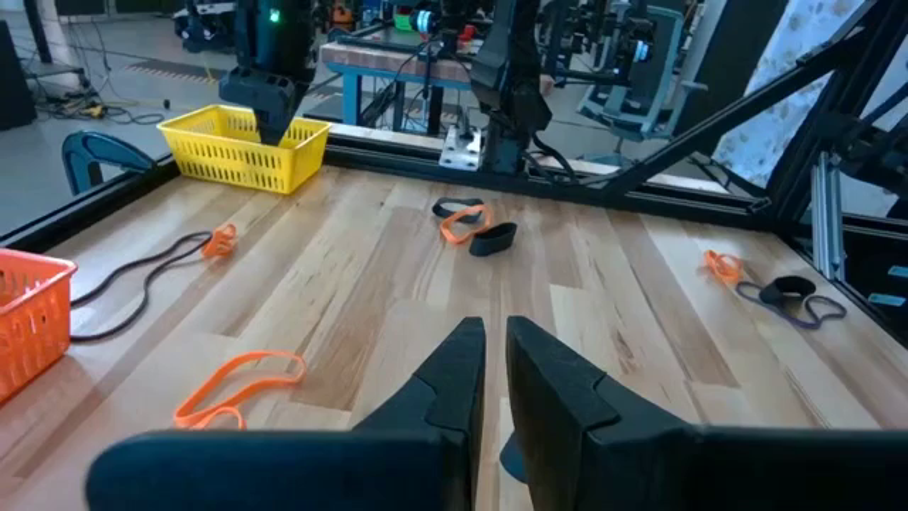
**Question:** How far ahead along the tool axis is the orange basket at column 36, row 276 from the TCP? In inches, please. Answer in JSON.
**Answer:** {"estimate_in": 5.7}

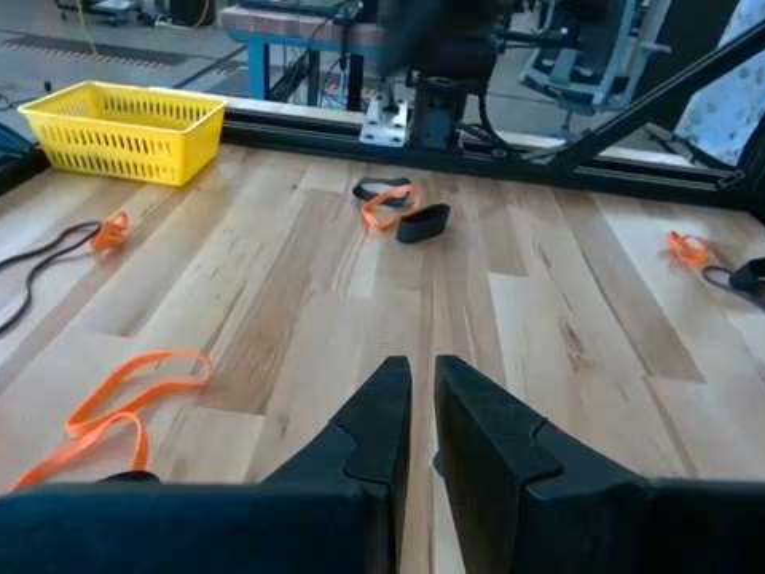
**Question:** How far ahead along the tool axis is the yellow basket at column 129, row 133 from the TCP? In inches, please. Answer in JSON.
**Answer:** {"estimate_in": 14.3}

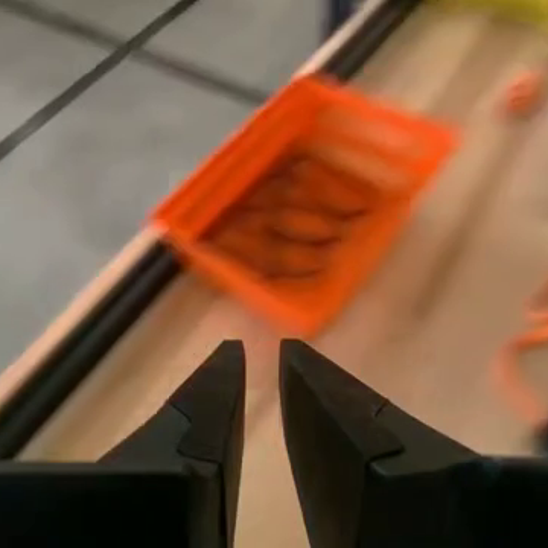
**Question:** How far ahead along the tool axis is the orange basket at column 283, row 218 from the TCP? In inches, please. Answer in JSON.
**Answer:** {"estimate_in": 8.8}

